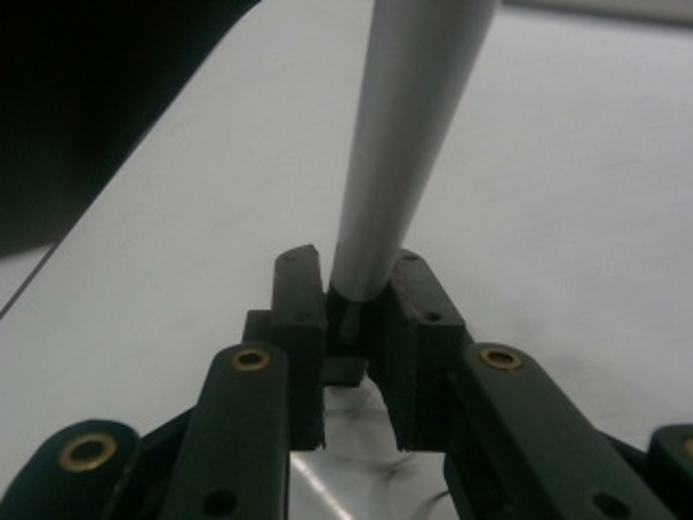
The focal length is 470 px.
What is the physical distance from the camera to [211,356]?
138 millimetres

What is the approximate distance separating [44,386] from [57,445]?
0.442 ft

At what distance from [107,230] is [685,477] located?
192 mm

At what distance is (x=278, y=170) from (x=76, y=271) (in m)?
0.096

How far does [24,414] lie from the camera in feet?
0.524

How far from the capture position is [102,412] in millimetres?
146

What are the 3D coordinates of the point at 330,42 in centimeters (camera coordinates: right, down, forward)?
(-0.6, -8.2, 17.7)

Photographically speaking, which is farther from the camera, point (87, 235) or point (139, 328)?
point (87, 235)

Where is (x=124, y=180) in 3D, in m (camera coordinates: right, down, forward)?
(-0.096, -0.034, 0.196)

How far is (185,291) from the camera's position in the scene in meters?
0.154

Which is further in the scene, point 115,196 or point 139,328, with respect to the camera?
point 115,196

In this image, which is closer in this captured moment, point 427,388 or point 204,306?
point 427,388

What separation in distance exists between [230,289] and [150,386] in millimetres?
40

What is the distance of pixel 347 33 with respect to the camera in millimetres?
174

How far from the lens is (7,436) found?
6.26 inches

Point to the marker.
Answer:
(408, 131)

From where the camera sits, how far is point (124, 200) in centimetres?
19.0

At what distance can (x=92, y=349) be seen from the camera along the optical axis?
0.526ft
